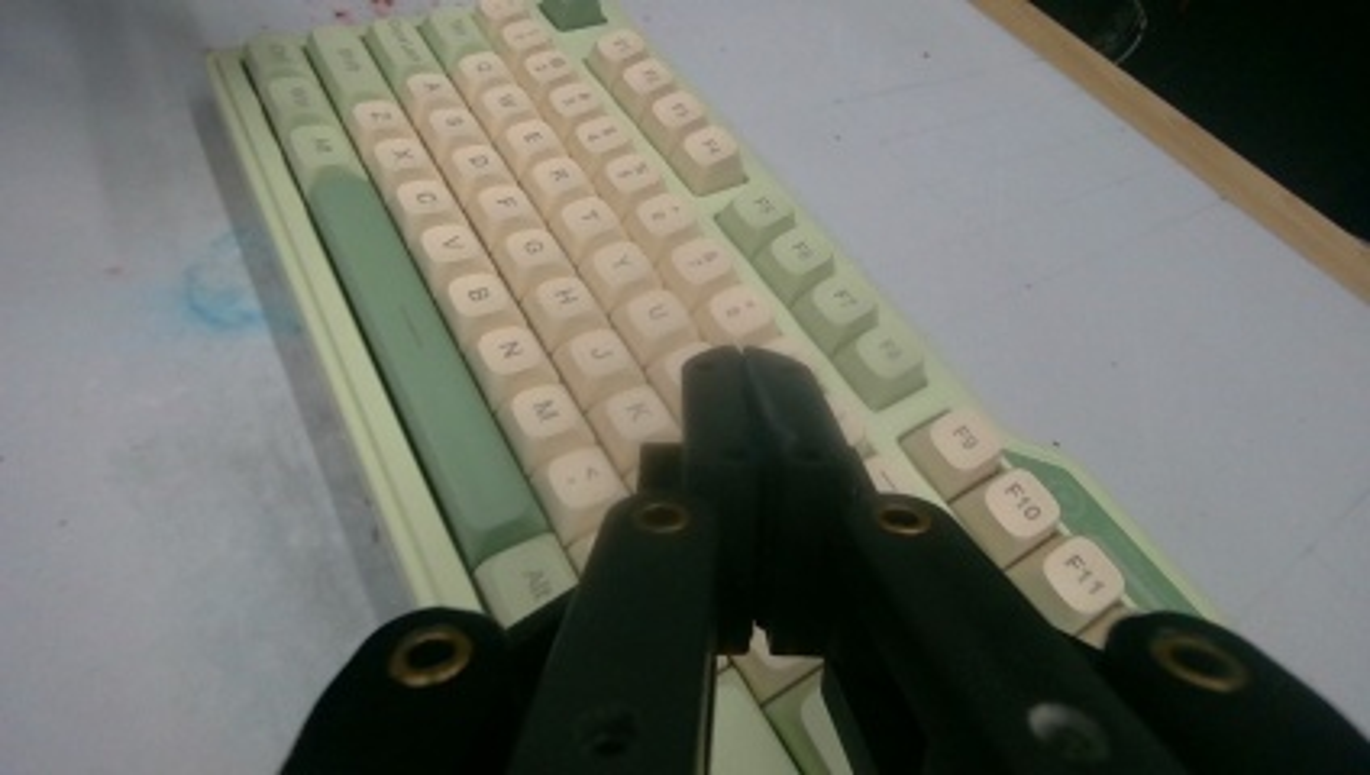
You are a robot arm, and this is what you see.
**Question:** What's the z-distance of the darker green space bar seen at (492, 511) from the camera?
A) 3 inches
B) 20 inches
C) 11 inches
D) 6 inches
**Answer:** D) 6 inches

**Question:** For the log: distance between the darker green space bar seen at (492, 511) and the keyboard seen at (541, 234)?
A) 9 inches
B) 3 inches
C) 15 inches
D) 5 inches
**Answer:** B) 3 inches

